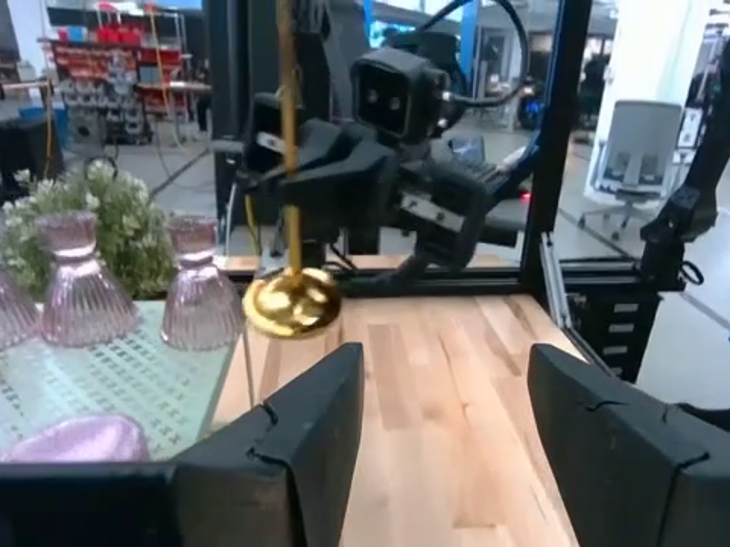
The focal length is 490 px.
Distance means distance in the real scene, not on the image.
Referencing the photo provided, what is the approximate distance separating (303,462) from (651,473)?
45mm

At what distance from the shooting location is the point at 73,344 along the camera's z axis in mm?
422

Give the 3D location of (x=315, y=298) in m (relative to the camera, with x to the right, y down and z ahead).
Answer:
(-0.030, 0.016, 0.313)

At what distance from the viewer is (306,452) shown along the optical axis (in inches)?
2.55

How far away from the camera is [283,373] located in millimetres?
672

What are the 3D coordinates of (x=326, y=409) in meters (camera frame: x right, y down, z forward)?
(-0.006, 0.020, 0.074)

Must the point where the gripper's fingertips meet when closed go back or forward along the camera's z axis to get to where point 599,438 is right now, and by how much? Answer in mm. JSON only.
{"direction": "back", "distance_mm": 35}

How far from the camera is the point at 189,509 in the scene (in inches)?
1.48

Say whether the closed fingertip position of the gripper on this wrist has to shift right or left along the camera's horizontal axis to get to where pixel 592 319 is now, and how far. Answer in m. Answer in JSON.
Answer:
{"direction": "right", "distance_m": 0.400}

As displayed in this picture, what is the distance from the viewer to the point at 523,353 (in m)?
0.733

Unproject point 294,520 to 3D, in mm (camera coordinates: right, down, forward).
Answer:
(-9, 31, 61)

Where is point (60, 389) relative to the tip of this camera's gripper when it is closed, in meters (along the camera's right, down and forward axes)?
(-0.244, 0.066, 0.273)

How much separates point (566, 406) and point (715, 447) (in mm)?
27

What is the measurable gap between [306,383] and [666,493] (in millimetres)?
55

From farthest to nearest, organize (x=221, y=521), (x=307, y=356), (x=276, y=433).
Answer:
(x=307, y=356), (x=276, y=433), (x=221, y=521)

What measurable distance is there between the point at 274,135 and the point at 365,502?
13.36 inches

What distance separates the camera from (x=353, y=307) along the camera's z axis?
85.3 centimetres

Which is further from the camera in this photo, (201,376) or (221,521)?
(201,376)

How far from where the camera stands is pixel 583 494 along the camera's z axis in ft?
0.259

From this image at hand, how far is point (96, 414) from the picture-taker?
0.355 metres

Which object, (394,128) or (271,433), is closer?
(271,433)

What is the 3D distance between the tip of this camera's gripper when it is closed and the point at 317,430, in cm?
4.7

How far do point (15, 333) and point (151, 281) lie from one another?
0.153 metres

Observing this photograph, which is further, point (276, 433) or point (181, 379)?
point (181, 379)

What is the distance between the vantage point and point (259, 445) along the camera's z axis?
6.3cm

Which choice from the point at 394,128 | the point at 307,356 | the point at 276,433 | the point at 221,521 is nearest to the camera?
the point at 221,521

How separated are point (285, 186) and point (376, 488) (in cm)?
31.8
